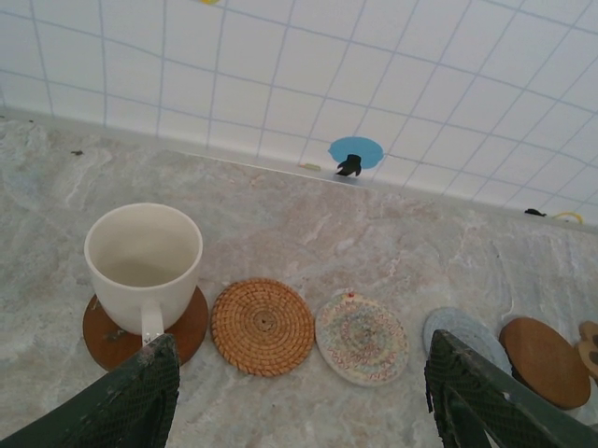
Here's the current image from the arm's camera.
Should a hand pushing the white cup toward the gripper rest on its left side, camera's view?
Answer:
Yes
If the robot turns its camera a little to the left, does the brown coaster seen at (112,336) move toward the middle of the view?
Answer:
Yes
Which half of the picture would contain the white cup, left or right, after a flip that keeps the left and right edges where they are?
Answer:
Left
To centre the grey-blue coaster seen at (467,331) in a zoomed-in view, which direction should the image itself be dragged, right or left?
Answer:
Left
